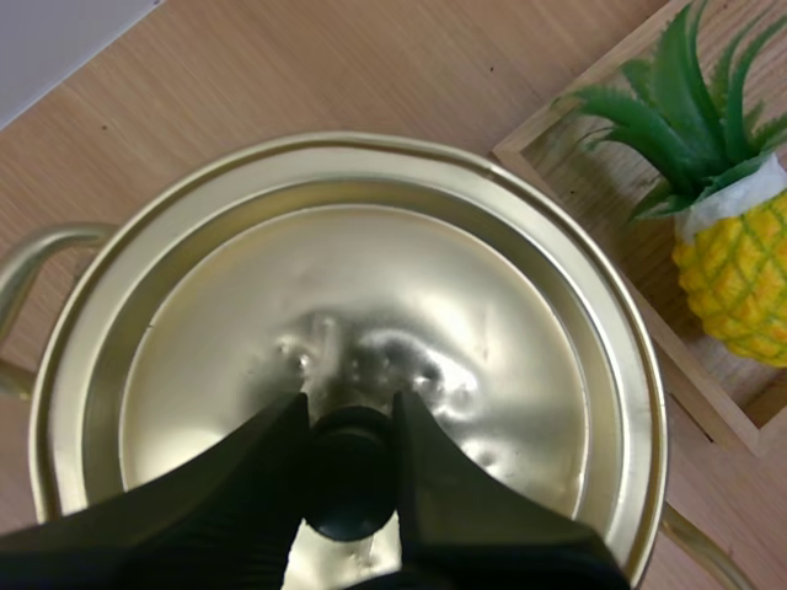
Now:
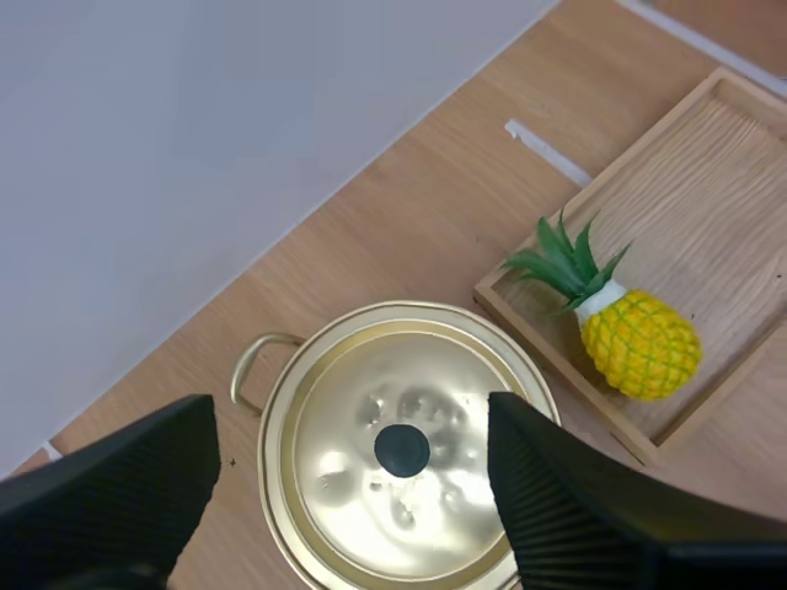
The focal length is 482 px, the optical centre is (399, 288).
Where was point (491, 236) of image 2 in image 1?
[517, 67]
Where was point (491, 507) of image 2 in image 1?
hidden
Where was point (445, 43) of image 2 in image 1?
out of view
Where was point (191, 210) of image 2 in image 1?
out of view
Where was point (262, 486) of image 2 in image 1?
hidden
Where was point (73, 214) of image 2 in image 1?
out of view
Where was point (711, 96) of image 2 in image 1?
out of view
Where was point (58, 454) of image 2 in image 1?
out of view
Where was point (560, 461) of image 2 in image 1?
on the gripper
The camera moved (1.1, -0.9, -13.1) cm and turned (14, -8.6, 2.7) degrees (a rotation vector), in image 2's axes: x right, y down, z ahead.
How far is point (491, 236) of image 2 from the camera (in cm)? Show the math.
Match in image 1: (517, 67)
Lens distortion: small
Corrected for the turn = (517, 67) rotated by (-14, 8.6, -2.7) degrees = (577, 184)
Shift in x = 577 − 491 = 86 px
Pixels from centre = 577 − 399 = 178 px
Depth = (focal length × move right − pixels from centre × move ahead) / shift = (482 × 1.1 − 178 × (-13.1)) / 86 = (530.2 − (-2331.8)) / 86 = 2862 / 86 = 33.3 cm
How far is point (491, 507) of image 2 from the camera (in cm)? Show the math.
Match in image 1: hidden, so can't triangulate
Depth by eye ≈ 22.1 cm
